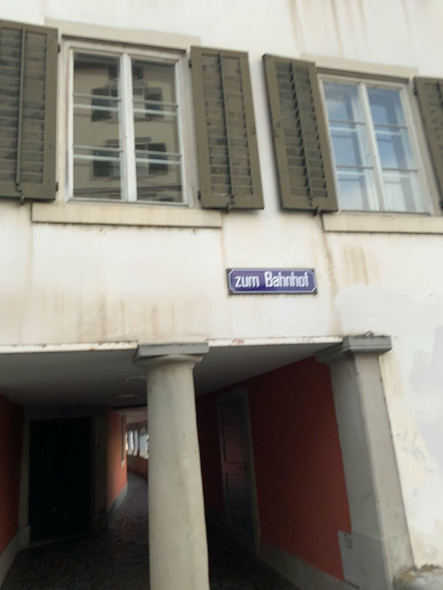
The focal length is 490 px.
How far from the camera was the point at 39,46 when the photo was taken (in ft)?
12.8

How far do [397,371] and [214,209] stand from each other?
1.97 meters

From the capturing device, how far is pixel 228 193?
397cm

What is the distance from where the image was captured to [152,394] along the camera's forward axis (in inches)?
139

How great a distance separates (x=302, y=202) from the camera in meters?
4.15

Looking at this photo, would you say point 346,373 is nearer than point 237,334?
No

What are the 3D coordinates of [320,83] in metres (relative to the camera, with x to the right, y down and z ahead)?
(0.92, -1.98, 4.63)

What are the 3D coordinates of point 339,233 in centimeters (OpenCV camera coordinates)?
(99, -52, 420)

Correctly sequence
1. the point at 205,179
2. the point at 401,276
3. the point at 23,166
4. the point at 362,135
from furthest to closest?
the point at 362,135 > the point at 401,276 > the point at 205,179 > the point at 23,166

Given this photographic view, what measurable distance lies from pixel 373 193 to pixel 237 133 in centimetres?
140

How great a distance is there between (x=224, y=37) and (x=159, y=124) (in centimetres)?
112

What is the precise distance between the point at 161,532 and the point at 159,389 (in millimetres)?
923

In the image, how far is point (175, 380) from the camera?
11.4ft

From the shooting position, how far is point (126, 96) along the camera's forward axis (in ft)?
13.4

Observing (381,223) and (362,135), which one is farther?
(362,135)

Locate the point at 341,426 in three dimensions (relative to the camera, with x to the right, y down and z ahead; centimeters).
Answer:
(99, 110, 408)

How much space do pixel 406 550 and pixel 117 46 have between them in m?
4.59

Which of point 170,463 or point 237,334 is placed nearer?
point 170,463

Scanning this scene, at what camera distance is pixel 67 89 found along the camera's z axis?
3.93 m

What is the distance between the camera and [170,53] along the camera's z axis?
429 centimetres

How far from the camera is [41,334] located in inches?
131

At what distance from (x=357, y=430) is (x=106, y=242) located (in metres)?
2.45

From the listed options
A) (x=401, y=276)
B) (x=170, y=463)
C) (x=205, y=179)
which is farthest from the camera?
(x=401, y=276)
